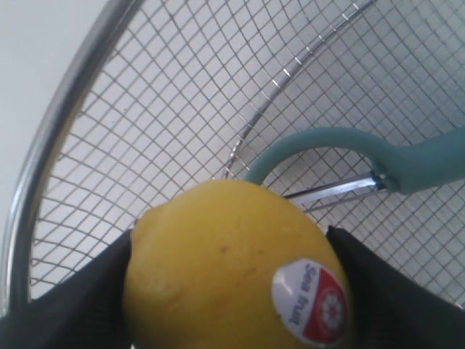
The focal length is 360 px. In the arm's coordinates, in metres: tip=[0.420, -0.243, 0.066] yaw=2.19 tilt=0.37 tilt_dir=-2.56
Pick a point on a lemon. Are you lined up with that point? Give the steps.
Lemon: pixel (232, 265)
Going straight down, the gripper lands at: (236, 253)
Error right in the picture ≈ -0.001 m
Error up in the picture ≈ 0.008 m, after correcting for the viewing angle (in raw pixels, the point is below the landing spot)
Picture right, in the arm's axes = (cos(yaw), sin(yaw)) = (cos(2.19), sin(2.19)) = (-0.580, 0.814)
Picture up, in the arm's axes = (-sin(yaw), cos(yaw)) = (-0.814, -0.580)
Move = error right * picture right + error up * picture up = -0.001 * (-0.580, 0.814) + 0.008 * (-0.814, -0.580) = (-0.006, -0.005) m
Goal = tip + move = (0.420, -0.243) + (-0.006, -0.005) = (0.414, -0.248) m
Length of the move = sqrt((-0.006)^2 + (-0.005)^2) = 0.008 m
Lined up (within 0.02 m)? 0.008 < 0.02, so yes
